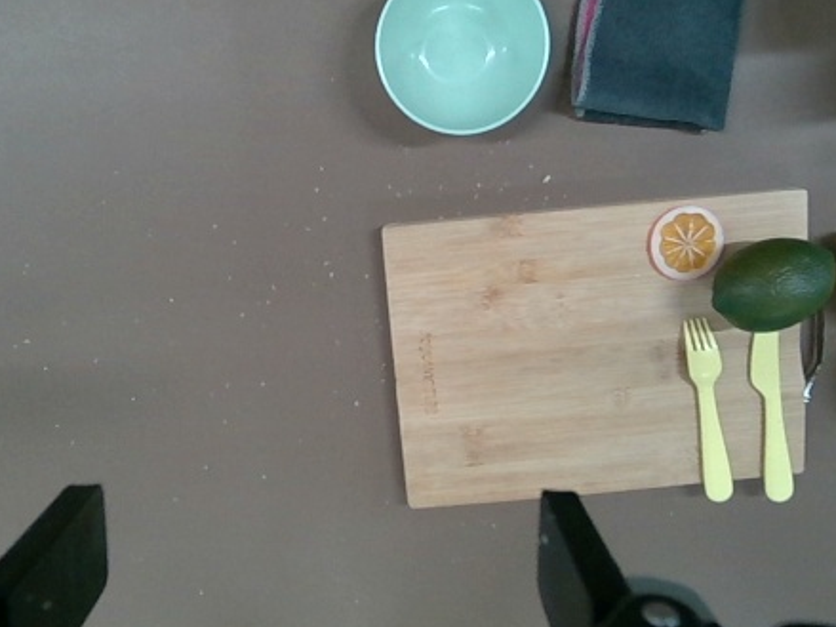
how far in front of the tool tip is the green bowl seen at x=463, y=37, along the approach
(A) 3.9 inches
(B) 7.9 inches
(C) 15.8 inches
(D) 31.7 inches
C
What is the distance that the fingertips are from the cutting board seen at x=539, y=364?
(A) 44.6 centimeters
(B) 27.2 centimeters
A
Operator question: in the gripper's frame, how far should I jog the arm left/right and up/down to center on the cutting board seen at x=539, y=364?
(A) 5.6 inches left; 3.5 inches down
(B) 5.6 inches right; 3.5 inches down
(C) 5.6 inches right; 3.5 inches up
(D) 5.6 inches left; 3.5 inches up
B
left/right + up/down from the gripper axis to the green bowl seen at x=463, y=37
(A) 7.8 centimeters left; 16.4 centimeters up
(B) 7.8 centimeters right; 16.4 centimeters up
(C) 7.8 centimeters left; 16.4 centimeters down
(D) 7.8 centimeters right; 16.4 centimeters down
B
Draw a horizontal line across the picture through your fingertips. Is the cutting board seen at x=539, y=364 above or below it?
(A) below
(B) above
B
